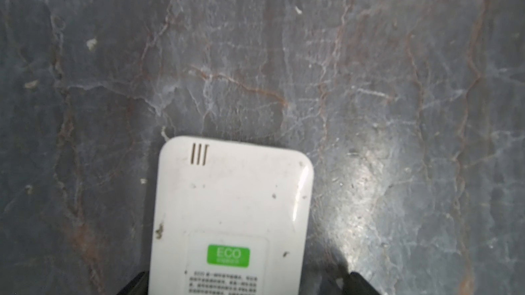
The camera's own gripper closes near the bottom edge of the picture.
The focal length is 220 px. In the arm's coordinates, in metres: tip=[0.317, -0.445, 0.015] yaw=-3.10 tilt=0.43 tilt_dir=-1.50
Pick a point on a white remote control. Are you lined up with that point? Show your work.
White remote control: pixel (227, 209)
Where the gripper would land: (244, 288)
Error right in the image ≈ -0.006 m
Error up in the image ≈ 0.034 m
Image right, in the arm's axes = (cos(yaw), sin(yaw)) = (cos(-3.10), sin(-3.10)) = (-0.999, -0.042)
Image up, in the arm's axes = (-sin(yaw), cos(yaw)) = (0.042, -0.999)
Move = error right × image right + error up × image up = -0.006 × (-0.999, -0.042) + 0.034 × (0.042, -0.999) = (0.007, -0.034) m
New position = tip + move = (0.317, -0.445) + (0.007, -0.034) = (0.324, -0.479) m
Length of the move = √(0.007² + (-0.034)²) = 0.035 m
Lined up (within 0.02 m)? 0.035 ≥ 0.02, so no
